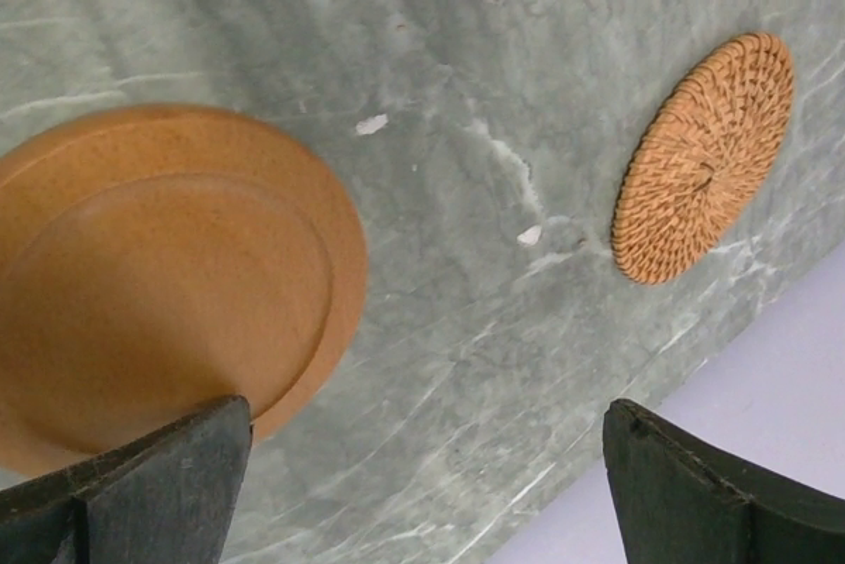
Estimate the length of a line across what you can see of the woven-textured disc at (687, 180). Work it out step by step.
True span ≈ 9.7 cm
Edges: (625, 274), (781, 41)
Apparent span = √((781 − 625)² + (274 − 41)²) = 280 px
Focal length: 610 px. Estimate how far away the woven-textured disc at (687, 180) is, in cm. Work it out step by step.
Depth = focal length × true span / apparent span = 610 × 9.7 / 280 = 21.1 cm
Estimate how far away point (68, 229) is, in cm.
10.5
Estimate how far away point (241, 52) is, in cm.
11.3
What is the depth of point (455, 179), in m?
0.16
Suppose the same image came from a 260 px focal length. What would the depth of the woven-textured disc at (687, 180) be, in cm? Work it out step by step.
Depth = focal length × true span / apparent span = 260 × 9.7 / 280 = 9.0 cm
